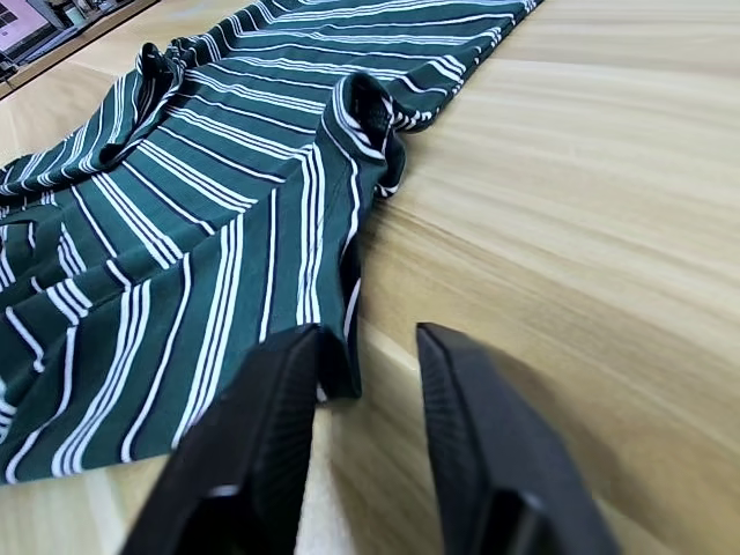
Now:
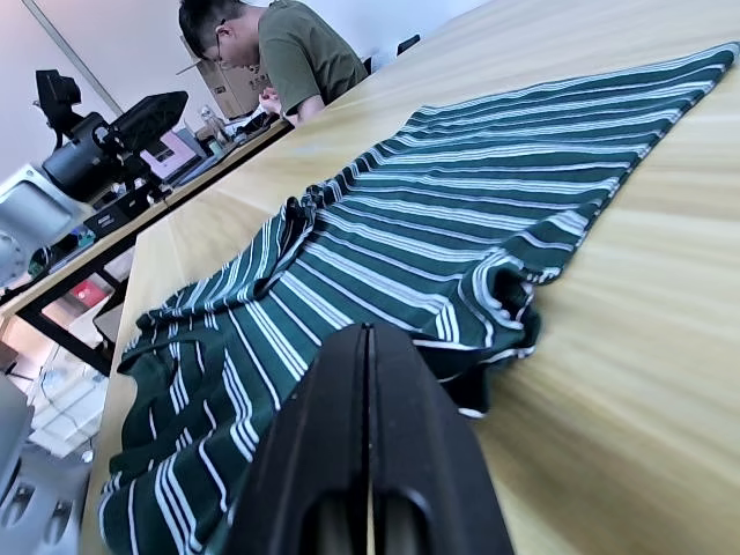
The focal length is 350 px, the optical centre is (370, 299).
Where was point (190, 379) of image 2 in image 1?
[16, 258]
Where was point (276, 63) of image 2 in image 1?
out of view
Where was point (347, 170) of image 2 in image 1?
[226, 23]
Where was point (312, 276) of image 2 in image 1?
[176, 141]
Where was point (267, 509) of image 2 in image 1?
on the gripper
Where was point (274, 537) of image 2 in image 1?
on the gripper
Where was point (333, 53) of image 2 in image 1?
out of view
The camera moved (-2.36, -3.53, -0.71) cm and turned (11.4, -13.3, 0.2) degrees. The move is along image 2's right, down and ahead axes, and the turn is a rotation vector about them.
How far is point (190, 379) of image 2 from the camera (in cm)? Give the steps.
Match in image 1: (16, 258)
Lens distortion: small
Corrected for the turn = (16, 258) rotated by (-11.4, 13.3, -0.2) degrees = (152, 330)
Disparity in y = 330 - 379 = -49 px
Pixels from centre = 330 - 299 = 31 px
Depth = (focal length × move down - pixels from centre × move ahead) / disparity = (350 × (-3.53) - 31 × (-0.71)) / (-49) = (-1235.5 - (-22.01)) / (-49) = -1213.49 / (-49) = 24.8 cm
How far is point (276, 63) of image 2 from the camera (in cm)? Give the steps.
Match in image 1: out of view, so can't triangulate
Depth ≈ 103.2 cm
